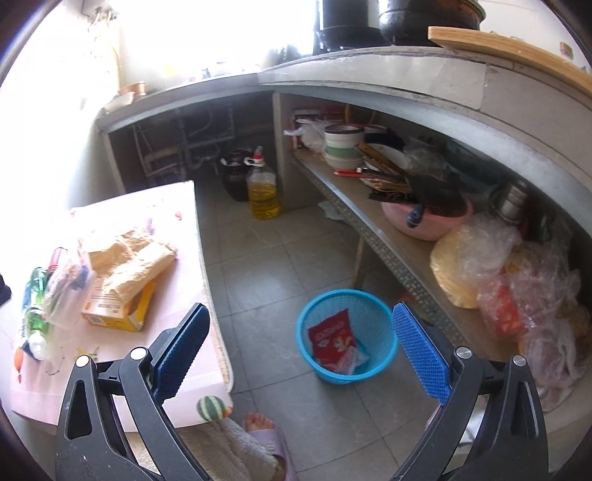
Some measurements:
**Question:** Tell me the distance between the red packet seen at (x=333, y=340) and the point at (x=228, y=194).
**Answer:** 120 cm

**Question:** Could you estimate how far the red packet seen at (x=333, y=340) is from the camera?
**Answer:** 62 cm

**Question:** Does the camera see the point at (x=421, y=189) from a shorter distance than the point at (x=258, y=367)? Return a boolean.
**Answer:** True

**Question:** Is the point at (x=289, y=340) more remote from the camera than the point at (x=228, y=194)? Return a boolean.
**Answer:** False

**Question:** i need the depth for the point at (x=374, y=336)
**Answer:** 59 cm

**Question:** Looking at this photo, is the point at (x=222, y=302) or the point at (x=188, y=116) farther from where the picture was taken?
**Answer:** The point at (x=188, y=116)

